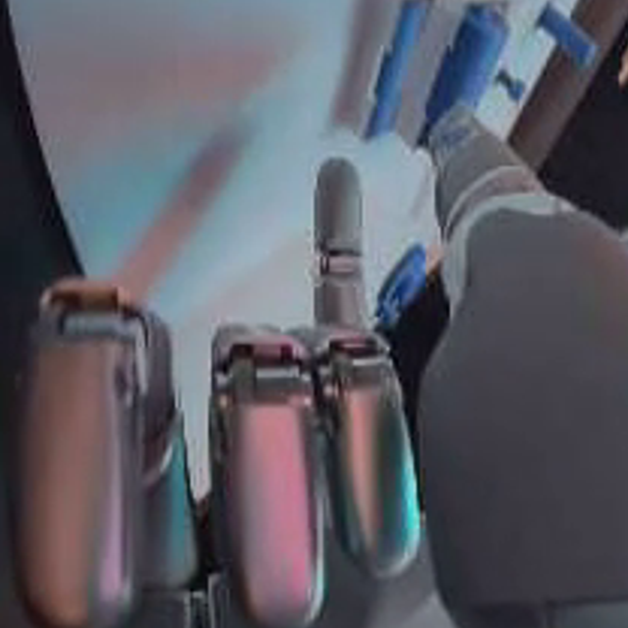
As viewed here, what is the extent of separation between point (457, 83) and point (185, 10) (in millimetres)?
116

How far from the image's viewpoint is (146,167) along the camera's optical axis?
113 millimetres

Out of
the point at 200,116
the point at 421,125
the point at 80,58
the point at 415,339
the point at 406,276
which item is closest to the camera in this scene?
the point at 80,58

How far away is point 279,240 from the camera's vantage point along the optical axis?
190mm

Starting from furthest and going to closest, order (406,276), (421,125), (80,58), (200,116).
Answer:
1. (406,276)
2. (421,125)
3. (200,116)
4. (80,58)

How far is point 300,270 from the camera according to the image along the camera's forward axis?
0.740 ft

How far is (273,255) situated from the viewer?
0.195 meters

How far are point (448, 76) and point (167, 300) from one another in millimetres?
138

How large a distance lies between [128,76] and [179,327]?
98 mm

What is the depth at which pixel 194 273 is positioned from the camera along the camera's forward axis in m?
0.161

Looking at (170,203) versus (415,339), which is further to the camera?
(415,339)

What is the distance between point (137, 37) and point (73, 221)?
4.5 cm

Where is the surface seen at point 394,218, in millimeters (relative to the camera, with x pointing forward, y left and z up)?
(280, -56, 54)

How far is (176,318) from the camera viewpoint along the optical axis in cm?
16.9

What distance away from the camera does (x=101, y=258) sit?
12.1cm

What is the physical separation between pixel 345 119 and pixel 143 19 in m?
0.100

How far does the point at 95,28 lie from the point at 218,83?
4.1cm

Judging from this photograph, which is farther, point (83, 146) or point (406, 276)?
point (406, 276)

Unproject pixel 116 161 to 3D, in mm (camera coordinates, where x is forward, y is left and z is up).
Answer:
(105, 56, 32)

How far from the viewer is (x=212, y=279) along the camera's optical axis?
0.172 m

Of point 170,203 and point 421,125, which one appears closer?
point 170,203

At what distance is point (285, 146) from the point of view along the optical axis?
151mm

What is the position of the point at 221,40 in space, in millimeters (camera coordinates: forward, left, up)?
(103, 28, 59)
